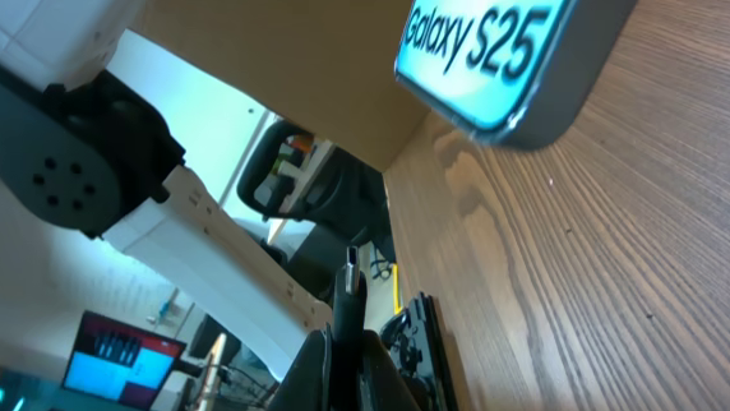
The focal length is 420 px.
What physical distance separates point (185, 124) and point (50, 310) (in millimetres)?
1959

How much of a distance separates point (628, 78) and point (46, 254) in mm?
3420

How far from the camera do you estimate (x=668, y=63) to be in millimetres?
367

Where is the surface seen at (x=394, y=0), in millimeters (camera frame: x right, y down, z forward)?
(49, -336, 672)

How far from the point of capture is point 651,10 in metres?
0.411

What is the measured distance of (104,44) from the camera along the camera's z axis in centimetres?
22.6

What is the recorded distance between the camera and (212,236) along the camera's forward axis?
10.96 inches

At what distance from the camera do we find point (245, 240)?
0.311 m

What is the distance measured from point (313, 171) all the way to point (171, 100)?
38.59 inches

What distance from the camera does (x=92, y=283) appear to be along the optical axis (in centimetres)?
289.5

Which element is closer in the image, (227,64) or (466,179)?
(466,179)

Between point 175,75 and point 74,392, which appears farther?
point 175,75

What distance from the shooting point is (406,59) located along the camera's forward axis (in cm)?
9.4

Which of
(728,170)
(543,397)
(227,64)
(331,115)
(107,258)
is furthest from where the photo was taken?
(107,258)

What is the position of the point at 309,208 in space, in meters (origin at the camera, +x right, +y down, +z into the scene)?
(-0.230, 0.012, 1.698)

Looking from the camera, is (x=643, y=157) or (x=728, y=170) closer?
(x=728, y=170)

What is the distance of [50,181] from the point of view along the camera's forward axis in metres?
0.217

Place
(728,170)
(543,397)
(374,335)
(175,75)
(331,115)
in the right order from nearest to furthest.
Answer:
(374,335), (728,170), (543,397), (331,115), (175,75)

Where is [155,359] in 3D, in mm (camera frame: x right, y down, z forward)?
(-717, 524, 1380)

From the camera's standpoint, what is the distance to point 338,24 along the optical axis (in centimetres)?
68.6

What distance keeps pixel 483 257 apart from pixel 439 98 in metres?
0.428

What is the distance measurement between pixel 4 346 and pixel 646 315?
165.80 inches

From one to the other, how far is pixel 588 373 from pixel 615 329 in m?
0.038
